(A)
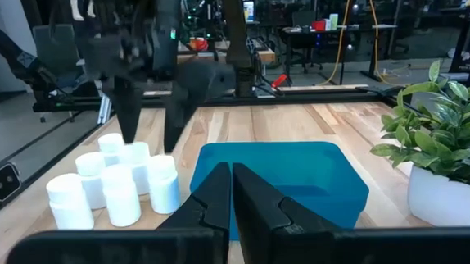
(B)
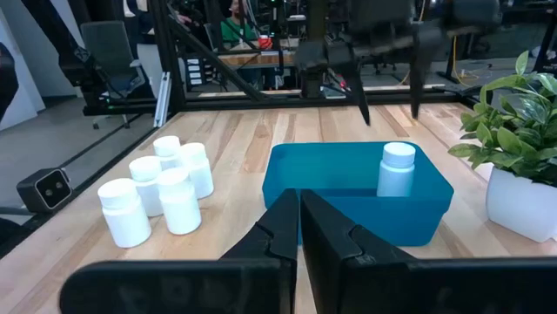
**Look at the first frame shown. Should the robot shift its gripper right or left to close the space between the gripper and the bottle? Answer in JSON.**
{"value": "left"}

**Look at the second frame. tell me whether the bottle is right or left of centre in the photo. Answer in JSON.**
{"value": "right"}

